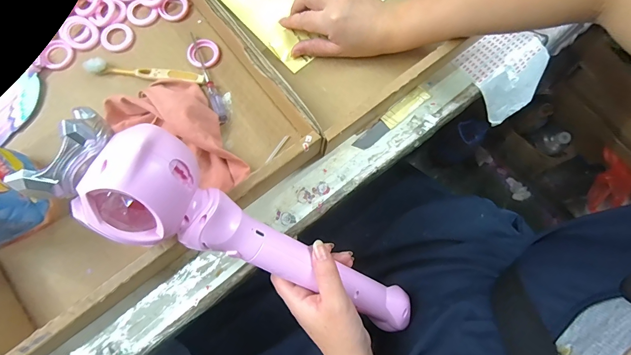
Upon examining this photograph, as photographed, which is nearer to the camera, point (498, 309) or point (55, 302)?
point (498, 309)

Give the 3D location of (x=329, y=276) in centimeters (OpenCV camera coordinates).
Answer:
(1.2, 8.9, 29.6)

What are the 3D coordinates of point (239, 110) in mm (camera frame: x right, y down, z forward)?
(-89, -79, 386)

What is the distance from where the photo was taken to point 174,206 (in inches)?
9.25

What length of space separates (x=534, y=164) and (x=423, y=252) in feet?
2.330

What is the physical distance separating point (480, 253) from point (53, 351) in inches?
18.30

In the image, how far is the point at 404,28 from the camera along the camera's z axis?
35.9 cm

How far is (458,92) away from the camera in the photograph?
40.7 centimetres

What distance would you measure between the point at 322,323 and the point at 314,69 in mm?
284

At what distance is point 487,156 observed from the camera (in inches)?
43.65

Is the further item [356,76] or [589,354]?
[356,76]

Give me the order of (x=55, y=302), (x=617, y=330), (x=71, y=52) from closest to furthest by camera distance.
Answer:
(x=617, y=330), (x=55, y=302), (x=71, y=52)

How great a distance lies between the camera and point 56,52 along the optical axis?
393mm

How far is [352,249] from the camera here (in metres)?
0.442

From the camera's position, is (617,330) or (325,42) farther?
(325,42)

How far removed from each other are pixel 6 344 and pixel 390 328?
0.358 m

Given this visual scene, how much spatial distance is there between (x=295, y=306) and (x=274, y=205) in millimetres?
111

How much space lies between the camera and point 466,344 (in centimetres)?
25.4

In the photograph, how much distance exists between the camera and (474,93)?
40.8 centimetres

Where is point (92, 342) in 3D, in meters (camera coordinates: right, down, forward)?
(-0.222, 0.165, 0.328)

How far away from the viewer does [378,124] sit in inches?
15.43

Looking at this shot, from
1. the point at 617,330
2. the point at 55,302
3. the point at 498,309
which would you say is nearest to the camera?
the point at 617,330

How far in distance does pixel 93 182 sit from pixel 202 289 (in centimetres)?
17.6
